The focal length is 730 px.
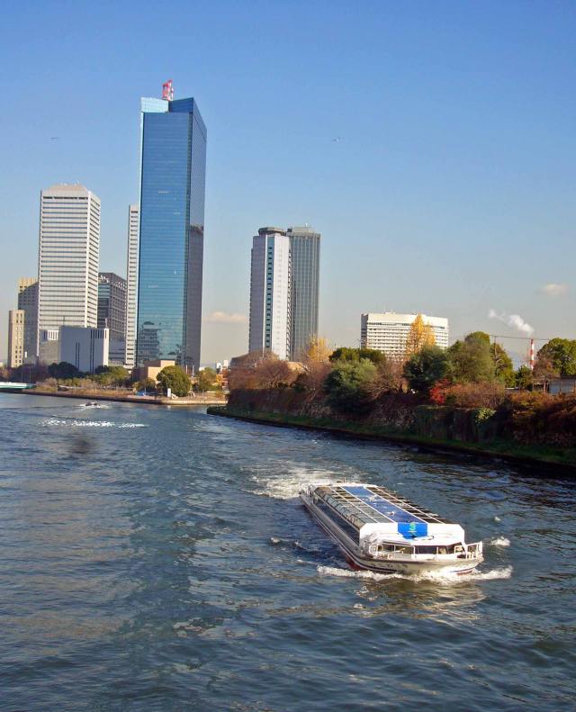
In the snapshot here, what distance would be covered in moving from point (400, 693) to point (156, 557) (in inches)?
423

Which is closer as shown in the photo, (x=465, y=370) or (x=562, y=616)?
(x=562, y=616)

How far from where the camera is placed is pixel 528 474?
147 feet

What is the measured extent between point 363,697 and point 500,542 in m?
13.6

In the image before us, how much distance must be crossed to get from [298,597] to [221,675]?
4.98 m

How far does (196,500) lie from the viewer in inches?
1308

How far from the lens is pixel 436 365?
74.0 metres

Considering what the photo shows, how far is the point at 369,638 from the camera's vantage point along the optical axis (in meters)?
16.9

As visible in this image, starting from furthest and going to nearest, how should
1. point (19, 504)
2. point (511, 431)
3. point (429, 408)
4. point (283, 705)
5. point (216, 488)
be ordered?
point (429, 408)
point (511, 431)
point (216, 488)
point (19, 504)
point (283, 705)

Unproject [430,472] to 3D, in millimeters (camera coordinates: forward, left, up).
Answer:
(45312, -8808, -7169)

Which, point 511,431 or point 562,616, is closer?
point 562,616

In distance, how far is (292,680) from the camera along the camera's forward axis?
47.9 ft

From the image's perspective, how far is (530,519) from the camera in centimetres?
3047

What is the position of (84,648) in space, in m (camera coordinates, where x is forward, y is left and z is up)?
(15.84, 4.40, -6.32)

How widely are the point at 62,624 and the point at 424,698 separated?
8.53 metres

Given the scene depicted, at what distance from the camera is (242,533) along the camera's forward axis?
87.9 ft

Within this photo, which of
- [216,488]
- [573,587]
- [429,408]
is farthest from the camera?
[429,408]

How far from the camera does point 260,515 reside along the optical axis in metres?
30.5

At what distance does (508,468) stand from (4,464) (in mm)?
31387

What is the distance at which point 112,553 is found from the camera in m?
23.3

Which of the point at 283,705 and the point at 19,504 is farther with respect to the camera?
the point at 19,504

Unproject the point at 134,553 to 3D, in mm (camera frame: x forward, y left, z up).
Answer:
(23406, 4894, -6287)

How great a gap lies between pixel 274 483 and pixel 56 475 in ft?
38.5
